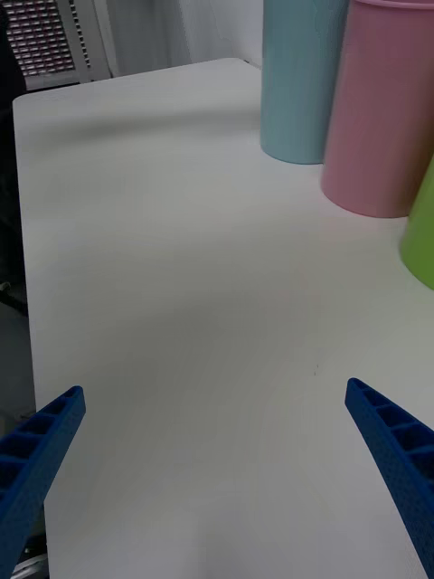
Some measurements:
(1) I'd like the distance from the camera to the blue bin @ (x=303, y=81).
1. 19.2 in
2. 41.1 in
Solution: 1. 19.2 in
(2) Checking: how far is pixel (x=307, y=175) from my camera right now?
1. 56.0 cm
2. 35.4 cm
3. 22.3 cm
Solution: 1. 56.0 cm
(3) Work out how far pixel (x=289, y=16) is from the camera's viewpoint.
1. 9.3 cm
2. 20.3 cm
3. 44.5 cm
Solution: 3. 44.5 cm
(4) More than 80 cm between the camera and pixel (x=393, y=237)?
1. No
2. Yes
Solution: 1. No
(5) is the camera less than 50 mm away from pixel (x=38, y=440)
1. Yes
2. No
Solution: 2. No
